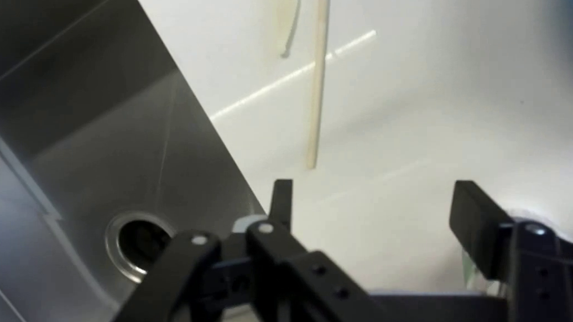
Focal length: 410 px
Operator: Please report the distance between the lens and pixel 130,105. In centimeters, please.
Robot: The depth is 51 centimetres.
Operator: Tell me how far into the scene the sink at 107,114 sits, measured from the camera. In centimeters, please. It may not be in the frame, in which case answer None.
Robot: It's about 53 centimetres away.
Operator: what depth is pixel 553,318 at
In centimeters, please.
Robot: Somewhere near 8 centimetres.
